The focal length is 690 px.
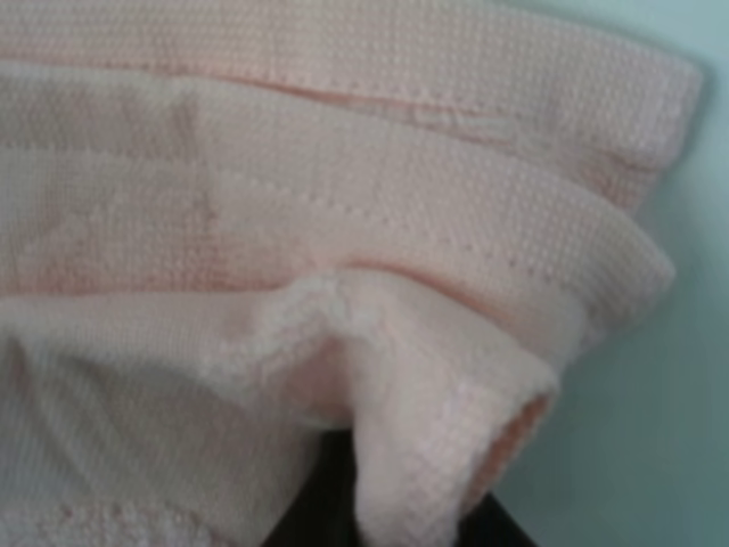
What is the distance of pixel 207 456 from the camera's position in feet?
0.376

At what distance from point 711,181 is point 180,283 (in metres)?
0.080

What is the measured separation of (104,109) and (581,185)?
7.0 cm

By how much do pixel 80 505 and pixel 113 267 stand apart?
0.140 feet

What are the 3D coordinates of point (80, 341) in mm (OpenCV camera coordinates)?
(-44, 10, 107)

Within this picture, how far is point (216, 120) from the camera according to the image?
10.0 centimetres

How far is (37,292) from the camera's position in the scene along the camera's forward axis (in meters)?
0.111

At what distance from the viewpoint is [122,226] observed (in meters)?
0.105

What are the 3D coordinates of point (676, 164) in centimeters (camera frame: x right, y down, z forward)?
(4.4, -1.6, 10.0)

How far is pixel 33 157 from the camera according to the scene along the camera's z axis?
10.5 cm

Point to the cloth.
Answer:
(376, 342)

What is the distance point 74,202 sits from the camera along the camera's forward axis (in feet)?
0.347

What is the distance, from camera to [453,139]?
0.096 meters

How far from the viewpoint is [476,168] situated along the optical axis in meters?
0.096

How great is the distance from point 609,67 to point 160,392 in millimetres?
82
